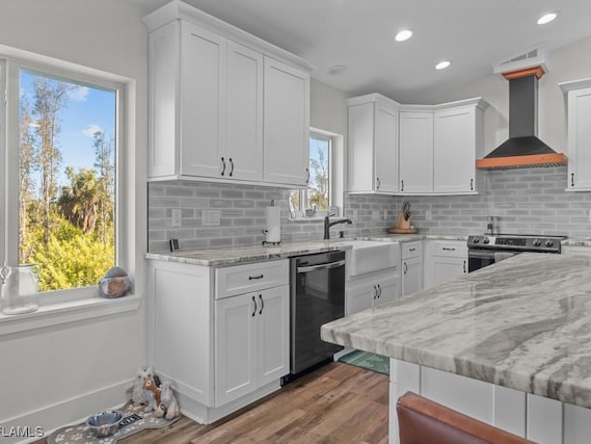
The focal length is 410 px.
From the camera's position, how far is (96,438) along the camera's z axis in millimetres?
2134

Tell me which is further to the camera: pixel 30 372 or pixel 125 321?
pixel 125 321

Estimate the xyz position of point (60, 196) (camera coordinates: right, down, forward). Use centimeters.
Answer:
(-138, -15, 242)

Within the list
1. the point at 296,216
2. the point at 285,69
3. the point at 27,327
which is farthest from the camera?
the point at 296,216

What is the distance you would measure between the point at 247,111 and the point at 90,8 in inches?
42.4

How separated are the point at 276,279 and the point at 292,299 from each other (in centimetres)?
21

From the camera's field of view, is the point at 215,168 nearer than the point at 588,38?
Yes

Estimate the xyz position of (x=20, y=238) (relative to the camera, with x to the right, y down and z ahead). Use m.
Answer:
(-1.50, 0.09, 2.24)

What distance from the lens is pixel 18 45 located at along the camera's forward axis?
2.12 meters

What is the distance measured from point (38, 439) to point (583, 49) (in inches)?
214

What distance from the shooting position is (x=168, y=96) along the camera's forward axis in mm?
2500

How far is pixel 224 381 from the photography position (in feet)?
7.68

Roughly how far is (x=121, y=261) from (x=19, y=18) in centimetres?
144

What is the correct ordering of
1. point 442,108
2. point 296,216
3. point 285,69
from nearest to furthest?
point 285,69 < point 296,216 < point 442,108

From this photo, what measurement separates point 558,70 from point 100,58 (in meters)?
4.28

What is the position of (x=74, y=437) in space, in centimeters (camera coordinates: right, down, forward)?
(-116, 113, 217)

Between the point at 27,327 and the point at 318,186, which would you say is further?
the point at 318,186

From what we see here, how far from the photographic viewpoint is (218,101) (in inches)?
105

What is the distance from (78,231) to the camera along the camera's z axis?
2.48m

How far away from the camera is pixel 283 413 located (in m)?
2.43

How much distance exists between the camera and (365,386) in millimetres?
2796

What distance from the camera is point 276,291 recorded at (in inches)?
105

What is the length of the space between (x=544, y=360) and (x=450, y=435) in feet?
0.64
